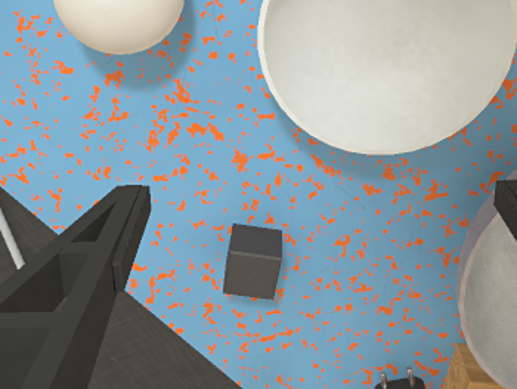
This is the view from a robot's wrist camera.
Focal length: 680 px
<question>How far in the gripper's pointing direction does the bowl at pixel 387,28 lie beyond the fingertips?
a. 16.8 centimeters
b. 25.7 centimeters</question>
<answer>b</answer>
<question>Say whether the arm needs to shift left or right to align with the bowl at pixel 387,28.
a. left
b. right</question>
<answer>b</answer>
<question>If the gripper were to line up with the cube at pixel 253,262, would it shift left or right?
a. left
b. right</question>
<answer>a</answer>
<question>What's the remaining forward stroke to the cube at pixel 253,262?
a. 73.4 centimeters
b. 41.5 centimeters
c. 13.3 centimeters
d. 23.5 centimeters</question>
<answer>d</answer>
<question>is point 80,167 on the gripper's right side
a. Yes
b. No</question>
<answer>b</answer>
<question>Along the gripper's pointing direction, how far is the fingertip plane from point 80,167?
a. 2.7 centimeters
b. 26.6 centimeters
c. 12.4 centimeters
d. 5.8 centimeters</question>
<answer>b</answer>
